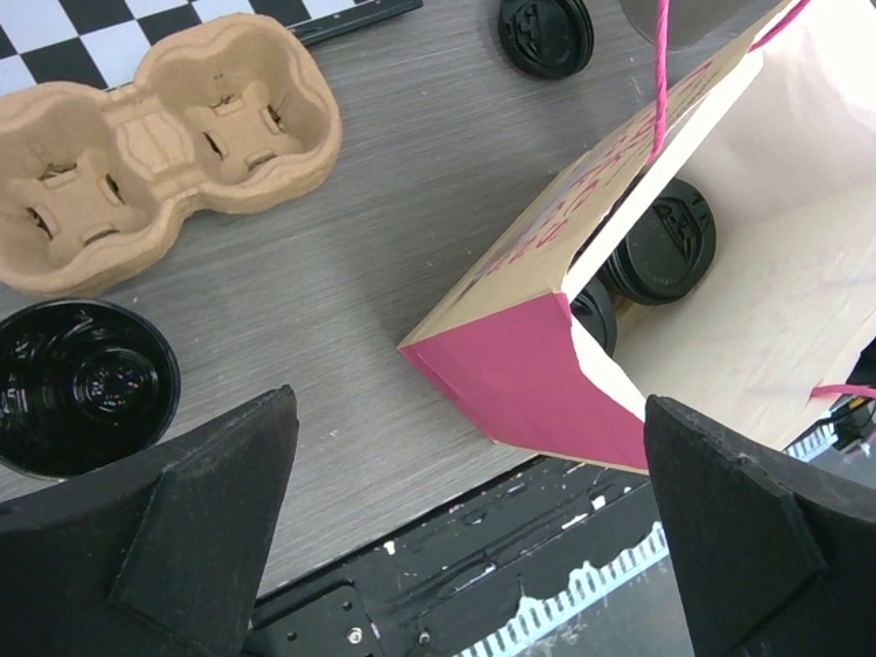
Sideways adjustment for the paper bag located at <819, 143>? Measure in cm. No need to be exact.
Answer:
right by 19
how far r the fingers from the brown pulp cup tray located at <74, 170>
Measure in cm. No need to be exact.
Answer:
33
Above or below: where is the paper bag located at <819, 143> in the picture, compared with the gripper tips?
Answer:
above
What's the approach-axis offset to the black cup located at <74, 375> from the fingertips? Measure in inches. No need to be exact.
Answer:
5
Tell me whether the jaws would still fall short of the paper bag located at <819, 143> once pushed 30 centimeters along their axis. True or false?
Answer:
false
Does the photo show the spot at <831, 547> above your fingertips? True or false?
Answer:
false
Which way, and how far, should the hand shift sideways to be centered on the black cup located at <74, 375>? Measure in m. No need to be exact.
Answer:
left by 0.24
